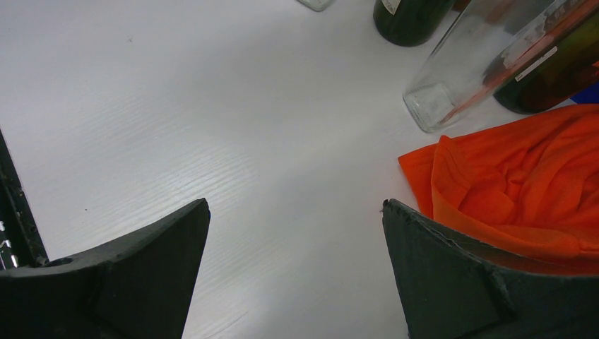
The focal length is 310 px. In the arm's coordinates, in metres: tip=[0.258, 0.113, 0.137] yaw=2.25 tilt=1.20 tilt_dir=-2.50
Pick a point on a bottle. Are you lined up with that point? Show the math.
Bottle: pixel (408, 19)
Going straight down, the gripper lands at: (285, 233)
Error right in the picture ≈ 0.118 m
Error up in the picture ≈ 0.204 m
Picture right, in the arm's axes = (cos(yaw), sin(yaw)) = (cos(2.25), sin(2.25)) = (-0.628, 0.778)
Picture up, in the arm's axes = (-sin(yaw), cos(yaw)) = (-0.778, -0.628)
Move = error right × picture right + error up × picture up = 0.118 × (-0.628, 0.778) + 0.204 × (-0.778, -0.628) = (-0.233, -0.036) m
Target = tip + move = (0.258, 0.113) + (-0.233, -0.036) = (0.025, 0.077) m
Length of the move = √((-0.233)² + (-0.036)²) = 0.236 m
Lined up (within 0.02 m)? 0.236 ≥ 0.02, so no
